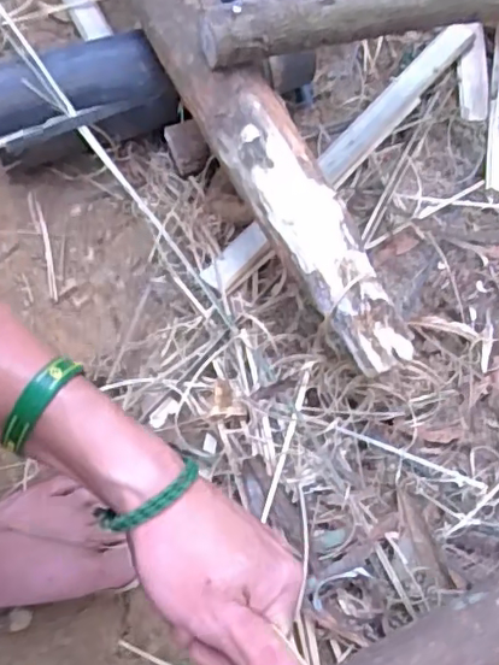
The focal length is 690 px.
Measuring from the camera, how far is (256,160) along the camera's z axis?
55.0cm

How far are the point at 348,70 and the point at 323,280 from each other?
33.9cm

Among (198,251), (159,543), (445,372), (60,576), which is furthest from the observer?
(198,251)

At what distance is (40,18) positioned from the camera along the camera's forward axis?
81.5 centimetres

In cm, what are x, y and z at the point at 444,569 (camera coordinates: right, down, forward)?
(15.1, 18.5, 50.4)

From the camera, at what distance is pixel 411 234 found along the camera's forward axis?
25.77 inches

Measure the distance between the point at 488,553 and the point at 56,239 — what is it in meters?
0.493

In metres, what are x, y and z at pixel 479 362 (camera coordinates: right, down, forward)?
(0.200, 0.027, 0.579)

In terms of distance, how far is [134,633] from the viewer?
51.8 cm

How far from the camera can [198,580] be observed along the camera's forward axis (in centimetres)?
31.2

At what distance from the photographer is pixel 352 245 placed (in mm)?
525

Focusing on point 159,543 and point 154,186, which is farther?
point 154,186

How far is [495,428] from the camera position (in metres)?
0.570

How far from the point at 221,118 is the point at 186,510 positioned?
34.8 centimetres

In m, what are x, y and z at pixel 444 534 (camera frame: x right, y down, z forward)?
(0.152, 0.159, 0.510)

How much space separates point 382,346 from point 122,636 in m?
0.298

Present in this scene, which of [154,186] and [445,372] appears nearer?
[445,372]

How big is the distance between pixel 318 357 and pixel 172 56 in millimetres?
273

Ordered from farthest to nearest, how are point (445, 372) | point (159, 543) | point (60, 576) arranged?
point (445, 372) → point (60, 576) → point (159, 543)

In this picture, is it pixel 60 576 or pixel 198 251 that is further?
pixel 198 251

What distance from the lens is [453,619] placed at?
44.8 centimetres

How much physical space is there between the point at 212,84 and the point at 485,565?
0.439m

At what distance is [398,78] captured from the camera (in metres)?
0.735
